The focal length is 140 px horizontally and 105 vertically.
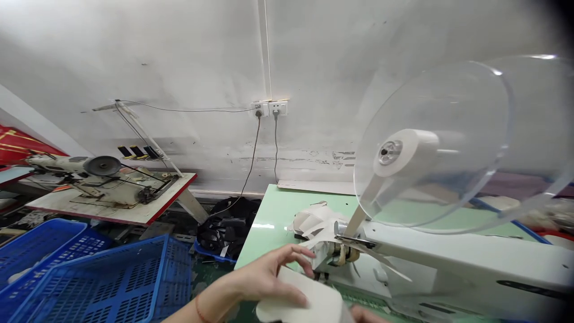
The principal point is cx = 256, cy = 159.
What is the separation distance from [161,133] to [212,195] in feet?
3.407

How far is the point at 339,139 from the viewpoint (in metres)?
0.788

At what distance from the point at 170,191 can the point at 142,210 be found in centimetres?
19.7

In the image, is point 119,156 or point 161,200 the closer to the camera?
point 161,200

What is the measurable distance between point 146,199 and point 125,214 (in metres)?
0.148

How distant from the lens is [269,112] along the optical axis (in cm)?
68.5

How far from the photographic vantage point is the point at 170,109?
0.806 metres

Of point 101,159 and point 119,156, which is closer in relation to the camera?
point 101,159

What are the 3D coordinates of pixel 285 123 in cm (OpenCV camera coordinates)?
(15.3, -25.8, 75.0)

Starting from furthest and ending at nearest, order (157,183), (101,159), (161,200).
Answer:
1. (157,183)
2. (161,200)
3. (101,159)

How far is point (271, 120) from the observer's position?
2.440 feet

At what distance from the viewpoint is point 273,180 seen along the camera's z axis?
115.2cm

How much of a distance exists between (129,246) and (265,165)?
1277 mm

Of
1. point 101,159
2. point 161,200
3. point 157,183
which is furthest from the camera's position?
point 157,183

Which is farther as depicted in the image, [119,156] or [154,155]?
[119,156]

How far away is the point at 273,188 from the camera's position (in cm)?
85.2

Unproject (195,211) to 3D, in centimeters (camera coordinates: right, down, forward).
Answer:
(-53.1, 58.2, 119.8)

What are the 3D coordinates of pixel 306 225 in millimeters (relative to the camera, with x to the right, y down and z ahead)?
(184, 330, 530)

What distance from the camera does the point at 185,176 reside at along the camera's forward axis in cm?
110.5

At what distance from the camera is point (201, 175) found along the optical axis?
1285 mm

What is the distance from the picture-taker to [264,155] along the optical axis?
0.985 m

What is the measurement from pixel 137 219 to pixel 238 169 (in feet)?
2.355

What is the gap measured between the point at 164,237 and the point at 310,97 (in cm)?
152.6
